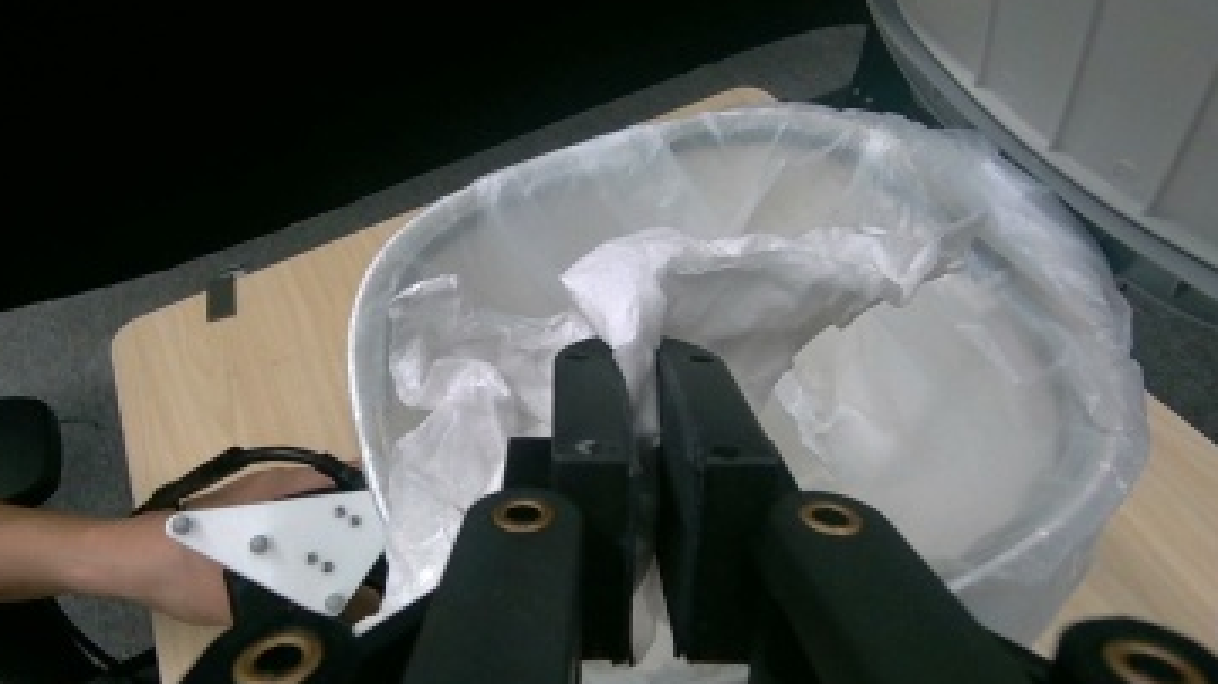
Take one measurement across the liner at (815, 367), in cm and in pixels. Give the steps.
Actual span ≈ 21.3 cm
Edge pixels: (353, 340), (1140, 387)
Span in pixels = √((1140 − 353)² + (387 − 340)²) = 788 px
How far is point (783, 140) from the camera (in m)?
0.27
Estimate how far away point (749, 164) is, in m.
0.28
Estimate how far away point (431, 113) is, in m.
1.36
